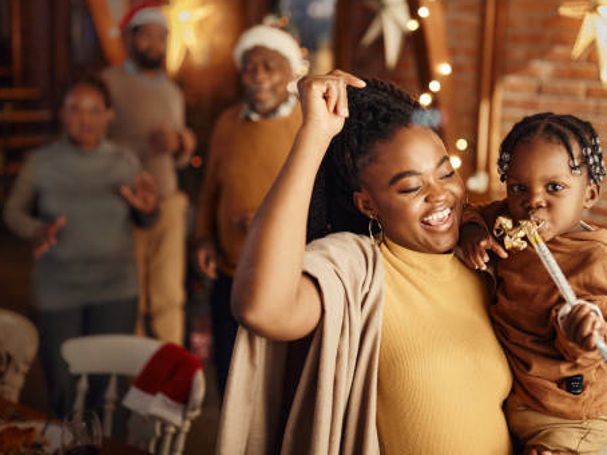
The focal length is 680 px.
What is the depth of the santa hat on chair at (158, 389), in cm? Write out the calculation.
Edges: (184, 348), (147, 417)
Real span ≈ 21.6 cm
Apparent span = sqrt((184 - 147)^2 + (417 - 348)^2) = 78 px
Depth = focal length * real span / apparent span = 680 * 21.6 / 78 = 188.3 cm
